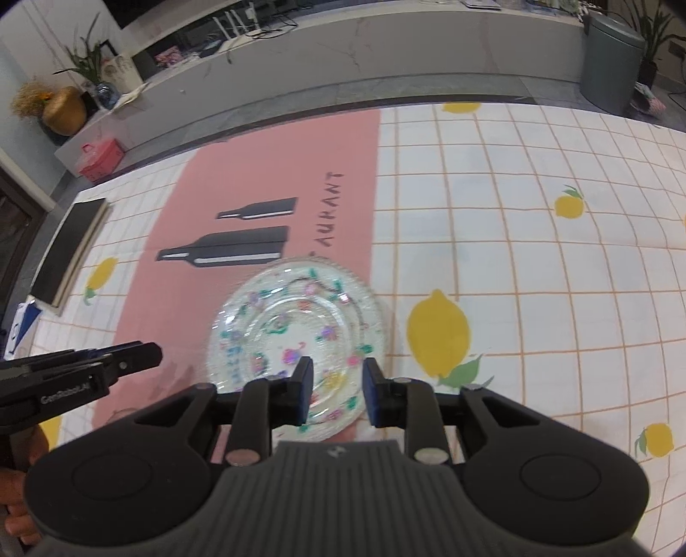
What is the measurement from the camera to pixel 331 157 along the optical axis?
352 mm

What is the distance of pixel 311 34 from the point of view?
3.270ft

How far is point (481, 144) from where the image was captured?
309 millimetres

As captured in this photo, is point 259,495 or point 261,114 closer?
point 259,495

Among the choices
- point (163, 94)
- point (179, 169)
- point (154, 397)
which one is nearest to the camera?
point (154, 397)

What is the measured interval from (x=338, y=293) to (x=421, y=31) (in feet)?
4.176

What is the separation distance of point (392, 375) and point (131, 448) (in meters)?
0.197

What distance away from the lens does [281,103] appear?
1.245 meters

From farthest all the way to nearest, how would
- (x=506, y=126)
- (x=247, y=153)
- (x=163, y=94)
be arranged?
(x=163, y=94) > (x=247, y=153) > (x=506, y=126)

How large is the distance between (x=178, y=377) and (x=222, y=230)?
6.59 inches

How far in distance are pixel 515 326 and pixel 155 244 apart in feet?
1.344

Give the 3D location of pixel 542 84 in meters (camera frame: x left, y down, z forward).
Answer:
(-0.875, -0.876, 0.957)

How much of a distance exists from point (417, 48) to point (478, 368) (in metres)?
1.329

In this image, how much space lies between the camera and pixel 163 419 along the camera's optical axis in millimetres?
72

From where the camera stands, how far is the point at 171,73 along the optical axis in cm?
118.6

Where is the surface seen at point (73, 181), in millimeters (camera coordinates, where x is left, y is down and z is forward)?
(2047, -829, 1740)

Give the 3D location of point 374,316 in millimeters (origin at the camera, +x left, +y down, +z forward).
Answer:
(-26, 21, 234)

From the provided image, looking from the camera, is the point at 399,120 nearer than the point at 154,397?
No

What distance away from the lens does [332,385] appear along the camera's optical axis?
8.75 inches

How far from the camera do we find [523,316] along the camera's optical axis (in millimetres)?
219

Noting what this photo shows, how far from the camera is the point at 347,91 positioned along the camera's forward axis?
3.823 ft

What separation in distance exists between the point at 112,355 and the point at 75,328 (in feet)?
0.986

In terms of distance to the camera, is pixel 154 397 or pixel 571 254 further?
pixel 154 397
